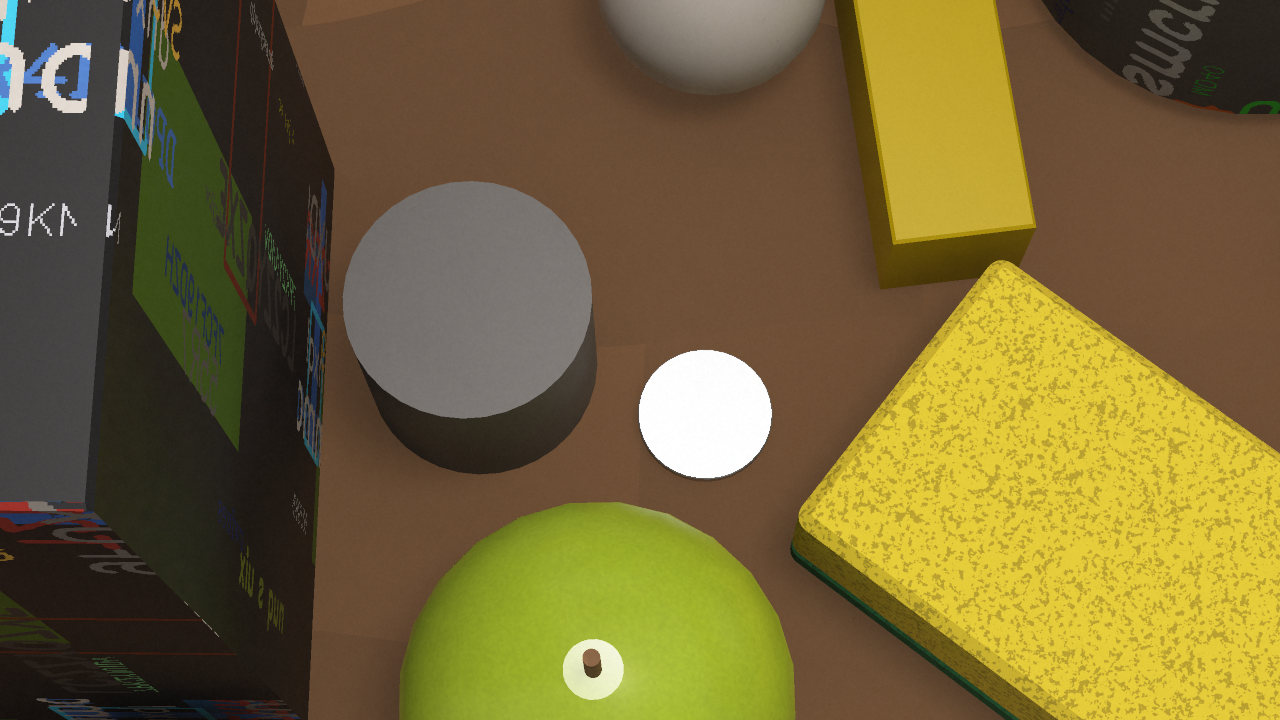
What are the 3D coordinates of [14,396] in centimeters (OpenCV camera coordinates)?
(-6.4, 0.4, 24.6)

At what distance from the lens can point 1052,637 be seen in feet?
1.22

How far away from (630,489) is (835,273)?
0.05 meters

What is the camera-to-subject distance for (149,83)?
0.27 m

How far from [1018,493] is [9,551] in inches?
6.77

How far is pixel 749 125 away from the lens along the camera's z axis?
0.42 meters

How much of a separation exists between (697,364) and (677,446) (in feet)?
0.05

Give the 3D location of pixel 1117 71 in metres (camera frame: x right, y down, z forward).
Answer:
(0.084, -0.051, 0.419)

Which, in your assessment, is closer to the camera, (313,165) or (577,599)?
(577,599)

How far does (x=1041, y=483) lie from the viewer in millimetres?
377

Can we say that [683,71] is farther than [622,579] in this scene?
Yes

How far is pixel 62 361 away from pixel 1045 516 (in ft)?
0.59

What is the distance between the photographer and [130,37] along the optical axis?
0.26m

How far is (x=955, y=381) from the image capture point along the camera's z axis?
1.254ft

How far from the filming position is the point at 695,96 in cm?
42.6

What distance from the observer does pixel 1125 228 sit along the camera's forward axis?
41.9cm

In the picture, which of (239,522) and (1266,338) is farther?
(1266,338)
